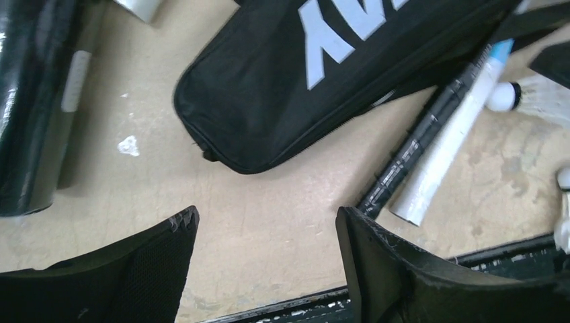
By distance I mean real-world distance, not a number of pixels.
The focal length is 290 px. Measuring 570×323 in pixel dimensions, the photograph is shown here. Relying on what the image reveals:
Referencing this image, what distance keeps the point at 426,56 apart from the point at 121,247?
24.1 centimetres

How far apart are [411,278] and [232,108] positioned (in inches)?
6.64

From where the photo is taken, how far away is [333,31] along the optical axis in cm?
21.2

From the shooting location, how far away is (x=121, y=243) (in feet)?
0.301

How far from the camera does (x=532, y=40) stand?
0.890 feet

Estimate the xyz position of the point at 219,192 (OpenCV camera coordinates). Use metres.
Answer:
(-0.063, 0.026, 0.262)

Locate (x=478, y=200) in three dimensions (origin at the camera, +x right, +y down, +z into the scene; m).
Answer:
(0.199, 0.038, 0.301)

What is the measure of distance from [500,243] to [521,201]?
0.169ft

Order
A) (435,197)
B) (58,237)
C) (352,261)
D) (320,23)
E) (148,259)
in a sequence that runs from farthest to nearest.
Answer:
(435,197)
(58,237)
(320,23)
(352,261)
(148,259)

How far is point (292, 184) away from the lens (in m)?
0.270

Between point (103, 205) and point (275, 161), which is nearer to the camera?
point (275, 161)

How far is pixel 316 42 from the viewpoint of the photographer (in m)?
0.211

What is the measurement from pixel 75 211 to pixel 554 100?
43.6 cm

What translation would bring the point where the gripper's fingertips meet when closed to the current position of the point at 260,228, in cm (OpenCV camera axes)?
(-2.0, 3.6, 12.5)

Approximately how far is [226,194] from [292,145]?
83 mm

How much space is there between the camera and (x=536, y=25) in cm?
25.4

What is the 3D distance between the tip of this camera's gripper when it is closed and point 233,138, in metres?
0.085

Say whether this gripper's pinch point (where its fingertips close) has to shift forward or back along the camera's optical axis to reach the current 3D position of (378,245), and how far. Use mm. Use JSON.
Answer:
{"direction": "back", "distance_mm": 52}

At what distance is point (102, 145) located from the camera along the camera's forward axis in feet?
0.789

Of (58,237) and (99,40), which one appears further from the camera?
(58,237)

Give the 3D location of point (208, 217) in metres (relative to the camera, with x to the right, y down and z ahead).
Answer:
(-0.074, 0.048, 0.264)

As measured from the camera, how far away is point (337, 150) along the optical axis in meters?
0.270

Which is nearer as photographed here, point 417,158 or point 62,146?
point 62,146

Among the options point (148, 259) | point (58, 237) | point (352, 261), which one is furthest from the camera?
point (58, 237)

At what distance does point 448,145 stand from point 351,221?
0.558ft

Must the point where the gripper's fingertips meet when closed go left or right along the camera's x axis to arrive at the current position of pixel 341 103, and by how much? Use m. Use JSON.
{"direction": "right", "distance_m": 0.048}

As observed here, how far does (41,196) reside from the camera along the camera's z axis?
8.01 inches
